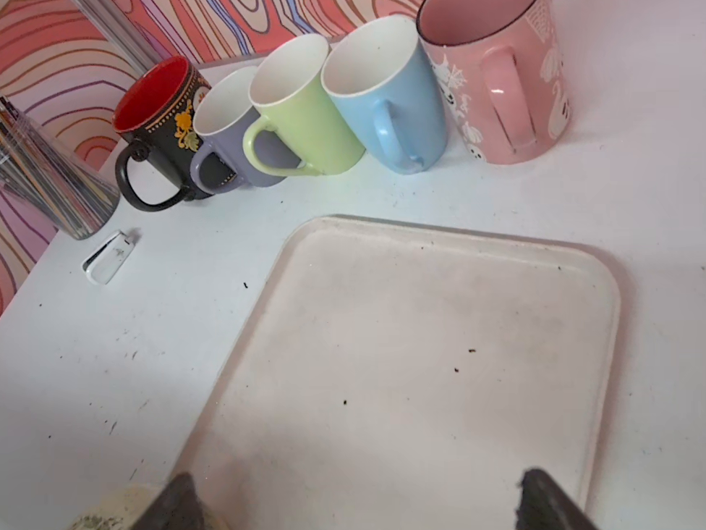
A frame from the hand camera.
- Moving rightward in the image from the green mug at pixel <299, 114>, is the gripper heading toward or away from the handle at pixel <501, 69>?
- toward
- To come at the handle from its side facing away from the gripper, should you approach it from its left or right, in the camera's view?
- right
